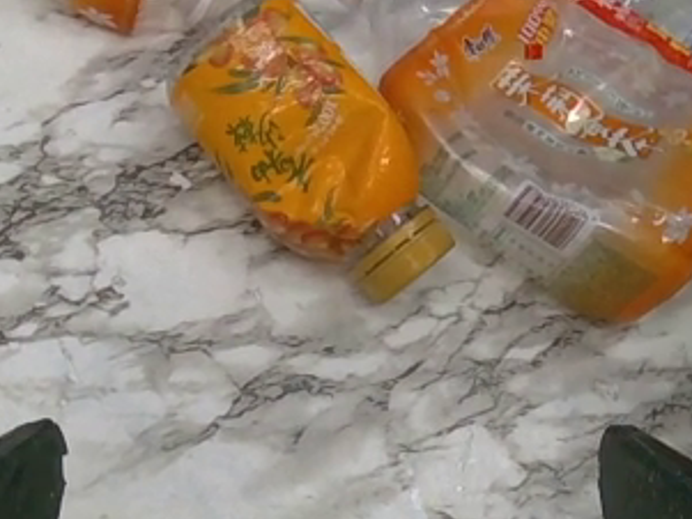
> How far is the point at (x=187, y=21) from me, looking through this camera (mm)? No need to be exact. Digits only.
386
> Estimate how far from the lens the point at (x=663, y=481) is. Report lengths in mm. No need to be exact. Digits only.
114
> Is the point at (x=644, y=267) at a shallower depth than the point at (x=187, y=17)?
yes
> Say the depth of the point at (x=398, y=462). Report lengths in mm. No need to be exact. Digits only.
331
> Looking at this photo, what's the depth of the point at (x=274, y=485) (mm)? No need to be exact. Digits only.
317
> From where this photo was taken, how far away is the point at (x=21, y=177) (mm)? No need to be exact. Digits only.
348
